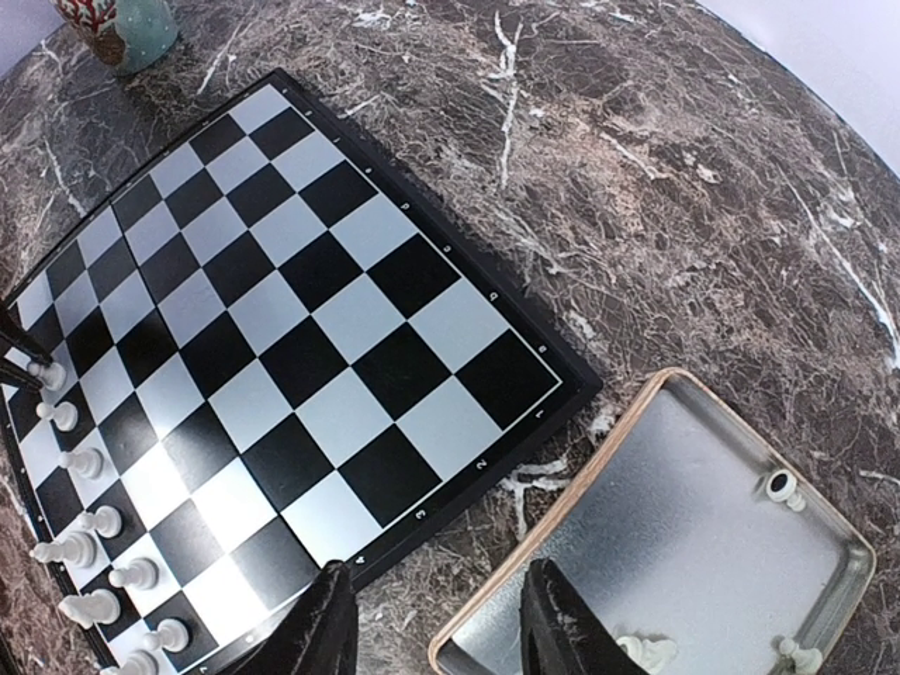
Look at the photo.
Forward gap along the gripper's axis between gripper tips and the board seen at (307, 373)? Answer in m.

Close to 0.117 metres.

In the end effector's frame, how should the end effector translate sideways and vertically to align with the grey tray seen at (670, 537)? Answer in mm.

To center the grey tray seen at (670, 537) on the tool axis, the gripper moves 104 millimetres right and 74 millimetres down.

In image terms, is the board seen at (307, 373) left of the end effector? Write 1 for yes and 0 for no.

1

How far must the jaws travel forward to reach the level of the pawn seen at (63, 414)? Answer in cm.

About 10.0 centimetres.

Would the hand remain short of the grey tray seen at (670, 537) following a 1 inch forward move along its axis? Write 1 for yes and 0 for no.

1

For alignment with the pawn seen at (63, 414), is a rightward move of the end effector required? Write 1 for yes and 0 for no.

0

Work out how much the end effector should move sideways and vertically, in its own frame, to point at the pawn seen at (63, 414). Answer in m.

The in-plane displacement from the gripper axis to the pawn seen at (63, 414) amounts to 0.197 metres left and 0.035 metres down.

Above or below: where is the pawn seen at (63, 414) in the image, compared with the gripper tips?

In the image, the pawn seen at (63, 414) is above the gripper tips.

